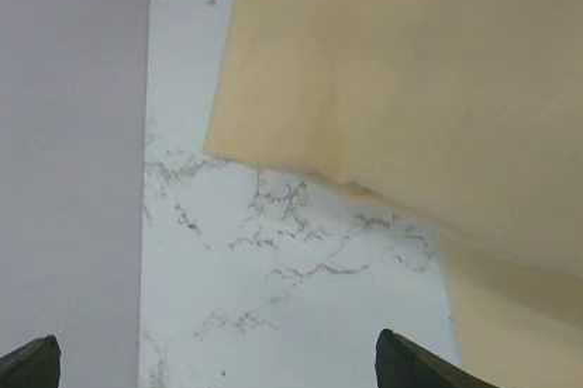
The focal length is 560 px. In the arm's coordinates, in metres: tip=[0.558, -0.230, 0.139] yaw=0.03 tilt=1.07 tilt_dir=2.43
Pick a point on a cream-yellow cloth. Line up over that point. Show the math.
Cream-yellow cloth: pixel (472, 80)
Spot straight below the gripper: (458, 279)
Error right in the picture ≈ 0.020 m
Error up in the picture ≈ 0.070 m
Picture right, in the arm's axes = (cos(yaw), sin(yaw)) = (cos(0.03), sin(0.03)) = (1.000, 0.030)
Picture up, in the arm's axes = (-sin(yaw), cos(yaw)) = (-0.030, 1.000)
Move = error right × picture right + error up × picture up = 0.020 × (1.000, 0.030) + 0.070 × (-0.030, 1.000) = (0.018, 0.071) m
Target = tip + move = (0.558, -0.230) + (0.018, 0.071) = (0.576, -0.159) m
Distance to move = √(0.018² + 0.071²) = 0.073 m
Lined up to begin with (within 0.02 m)? 0.073 ≥ 0.02, so no
